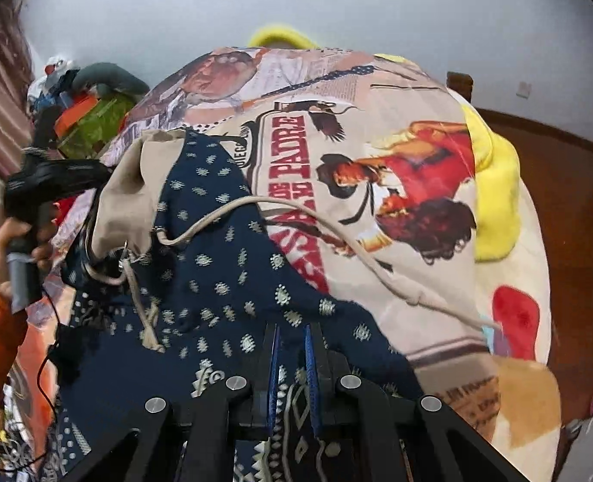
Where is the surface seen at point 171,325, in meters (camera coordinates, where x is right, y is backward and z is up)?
(-0.111, -0.208, -0.073)

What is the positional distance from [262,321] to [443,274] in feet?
0.485

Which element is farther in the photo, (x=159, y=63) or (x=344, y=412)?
(x=159, y=63)

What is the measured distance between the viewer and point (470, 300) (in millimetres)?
176

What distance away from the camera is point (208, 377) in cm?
17.1

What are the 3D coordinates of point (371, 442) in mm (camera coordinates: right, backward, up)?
(18, -47, -47)

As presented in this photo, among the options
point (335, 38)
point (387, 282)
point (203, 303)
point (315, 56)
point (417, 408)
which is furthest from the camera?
point (335, 38)

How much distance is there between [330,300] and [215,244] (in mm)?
99

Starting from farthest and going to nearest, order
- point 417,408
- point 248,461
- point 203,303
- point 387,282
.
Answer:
point 203,303
point 387,282
point 248,461
point 417,408

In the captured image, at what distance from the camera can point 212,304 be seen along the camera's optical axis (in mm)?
193

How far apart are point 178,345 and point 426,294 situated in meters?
0.202

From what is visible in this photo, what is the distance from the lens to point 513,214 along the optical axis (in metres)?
0.216

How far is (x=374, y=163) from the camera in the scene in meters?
0.256

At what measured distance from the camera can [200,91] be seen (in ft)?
1.558

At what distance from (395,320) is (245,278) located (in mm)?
103

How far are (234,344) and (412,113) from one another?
31.9 cm

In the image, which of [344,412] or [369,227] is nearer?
[344,412]

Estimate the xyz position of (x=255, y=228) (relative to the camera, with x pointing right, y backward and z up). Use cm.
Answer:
(-3.0, -19.0, 0.9)

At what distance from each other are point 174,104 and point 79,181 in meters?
0.345

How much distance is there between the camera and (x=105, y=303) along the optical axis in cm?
26.5

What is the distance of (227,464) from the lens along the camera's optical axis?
4.4 centimetres

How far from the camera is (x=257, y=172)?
0.816ft
